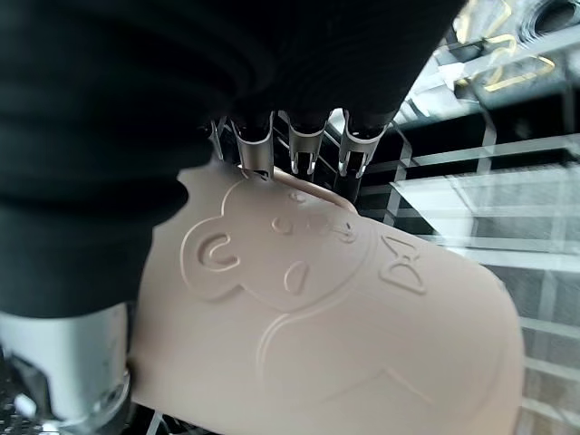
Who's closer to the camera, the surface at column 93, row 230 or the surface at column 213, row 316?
the surface at column 93, row 230
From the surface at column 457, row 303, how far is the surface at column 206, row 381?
8.1cm
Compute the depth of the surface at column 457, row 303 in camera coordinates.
9.2cm
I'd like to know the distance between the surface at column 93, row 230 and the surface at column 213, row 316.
4.3cm
